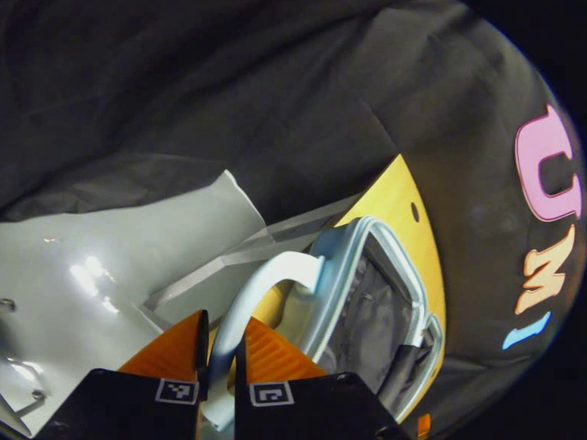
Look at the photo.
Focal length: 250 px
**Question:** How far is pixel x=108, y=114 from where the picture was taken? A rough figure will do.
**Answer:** The picture puts pixel x=108, y=114 at a depth of 32 cm.

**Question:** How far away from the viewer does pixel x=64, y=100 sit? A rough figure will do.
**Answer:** The camera sees pixel x=64, y=100 at a depth of 20 cm.

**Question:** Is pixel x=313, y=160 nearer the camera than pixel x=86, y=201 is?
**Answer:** no

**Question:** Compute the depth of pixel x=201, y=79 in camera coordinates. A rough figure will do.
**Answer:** The estimated depth of pixel x=201, y=79 from the camera is 40 cm.

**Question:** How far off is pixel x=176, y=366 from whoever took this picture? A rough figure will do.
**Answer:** The camera is separated from pixel x=176, y=366 by 7 cm.

